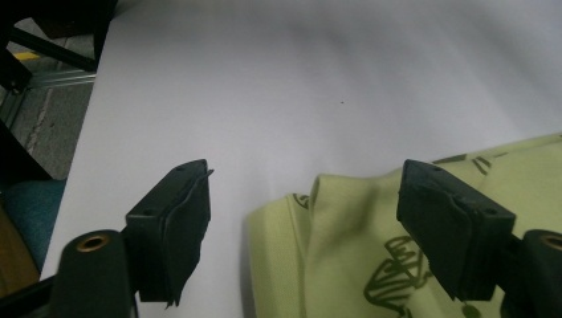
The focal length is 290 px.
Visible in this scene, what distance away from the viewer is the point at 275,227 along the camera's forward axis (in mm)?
128

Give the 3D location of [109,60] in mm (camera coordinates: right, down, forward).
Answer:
(-117, -68, 196)

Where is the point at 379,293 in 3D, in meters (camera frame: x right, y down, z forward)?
(0.039, 0.053, 0.112)

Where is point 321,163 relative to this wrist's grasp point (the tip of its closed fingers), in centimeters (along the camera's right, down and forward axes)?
(1.2, -0.4, 3.4)

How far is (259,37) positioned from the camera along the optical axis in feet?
0.659

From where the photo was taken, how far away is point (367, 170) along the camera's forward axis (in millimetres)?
142

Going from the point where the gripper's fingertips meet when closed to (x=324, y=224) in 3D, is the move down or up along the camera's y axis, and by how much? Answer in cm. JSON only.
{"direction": "down", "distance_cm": 2.3}

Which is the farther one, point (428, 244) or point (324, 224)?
point (324, 224)

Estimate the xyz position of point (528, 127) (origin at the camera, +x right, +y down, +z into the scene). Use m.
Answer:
(0.133, -0.017, 0.153)

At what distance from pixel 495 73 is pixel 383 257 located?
14.1cm

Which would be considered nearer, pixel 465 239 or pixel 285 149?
pixel 465 239

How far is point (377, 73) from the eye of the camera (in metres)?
0.179

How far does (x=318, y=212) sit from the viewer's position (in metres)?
0.131

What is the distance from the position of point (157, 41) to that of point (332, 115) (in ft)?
0.449

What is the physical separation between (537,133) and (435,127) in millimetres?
52

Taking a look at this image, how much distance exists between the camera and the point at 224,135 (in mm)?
159

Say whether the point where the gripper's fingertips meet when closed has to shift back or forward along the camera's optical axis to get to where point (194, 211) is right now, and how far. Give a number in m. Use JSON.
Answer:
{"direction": "back", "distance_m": 0.031}

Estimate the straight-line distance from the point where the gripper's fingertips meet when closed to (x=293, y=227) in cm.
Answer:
2.9

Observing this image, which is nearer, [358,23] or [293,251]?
[293,251]

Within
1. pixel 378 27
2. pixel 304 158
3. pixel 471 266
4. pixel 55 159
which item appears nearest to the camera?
pixel 471 266

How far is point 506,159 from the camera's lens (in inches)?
5.50

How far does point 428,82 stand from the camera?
6.81 inches

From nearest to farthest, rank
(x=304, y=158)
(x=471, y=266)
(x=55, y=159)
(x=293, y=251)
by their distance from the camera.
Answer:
(x=471, y=266) < (x=293, y=251) < (x=304, y=158) < (x=55, y=159)

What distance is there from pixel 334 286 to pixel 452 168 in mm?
82

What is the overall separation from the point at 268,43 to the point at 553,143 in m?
0.171

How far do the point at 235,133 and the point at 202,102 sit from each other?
3.2cm

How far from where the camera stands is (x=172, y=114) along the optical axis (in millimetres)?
168
